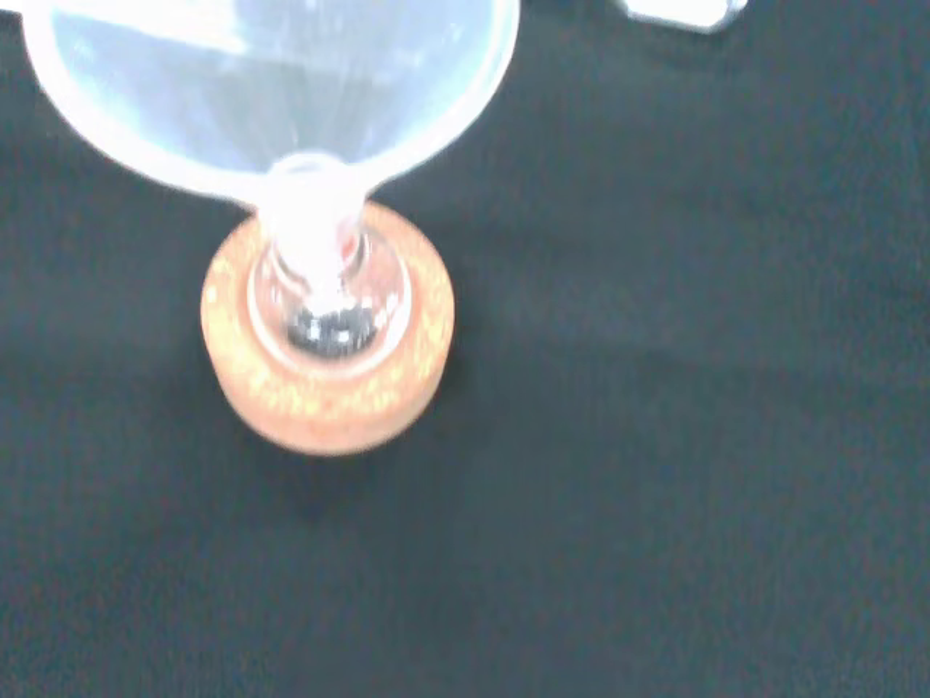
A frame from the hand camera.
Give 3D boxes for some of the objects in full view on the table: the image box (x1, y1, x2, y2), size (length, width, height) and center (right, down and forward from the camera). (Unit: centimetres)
cork ring stand: [201, 202, 455, 457], [7.7, 7.4, 3.1], [-4.3, -0.4, 29.0] cm

